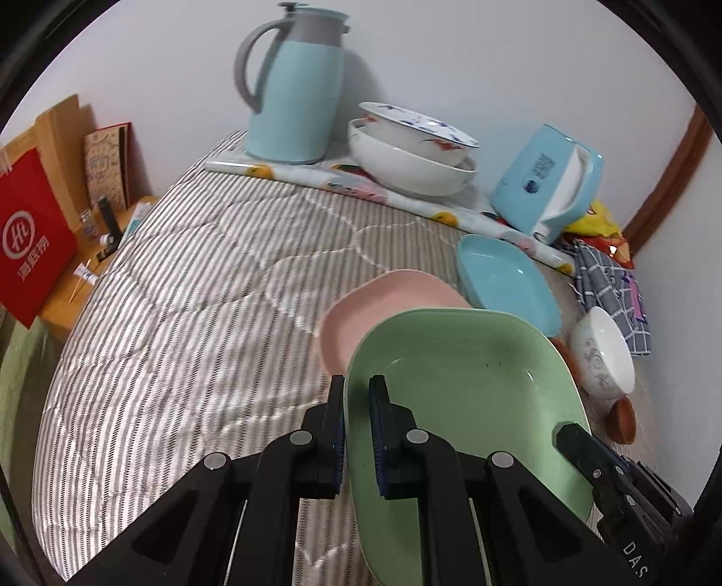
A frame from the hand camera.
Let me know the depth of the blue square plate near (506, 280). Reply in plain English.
About 311 mm.
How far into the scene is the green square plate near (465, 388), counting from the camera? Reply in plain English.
145 mm from the camera.
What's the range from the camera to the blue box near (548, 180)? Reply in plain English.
It's 318 mm away.
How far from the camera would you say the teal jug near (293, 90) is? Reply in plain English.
Looks like 259 mm.
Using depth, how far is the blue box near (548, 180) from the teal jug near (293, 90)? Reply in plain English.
About 390 mm apart.
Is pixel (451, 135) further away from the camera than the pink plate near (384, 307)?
yes
